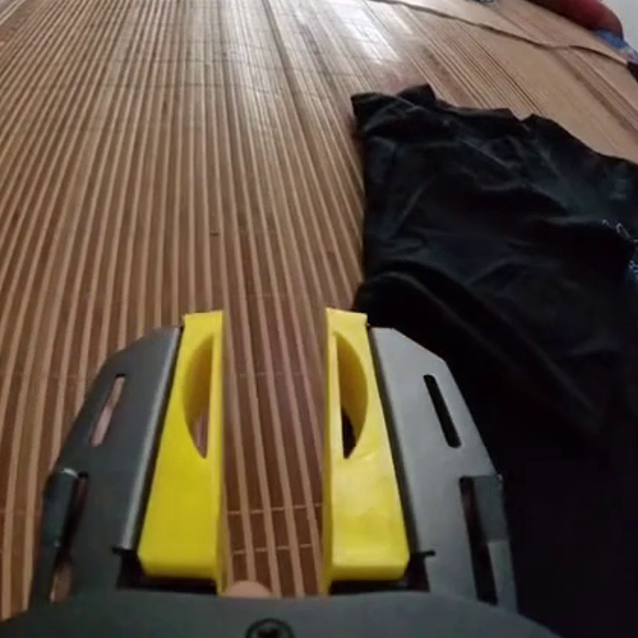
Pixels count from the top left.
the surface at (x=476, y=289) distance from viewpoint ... 13 inches
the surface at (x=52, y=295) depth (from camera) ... 10 inches
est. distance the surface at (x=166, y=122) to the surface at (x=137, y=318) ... 10 inches
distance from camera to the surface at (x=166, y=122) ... 16 inches
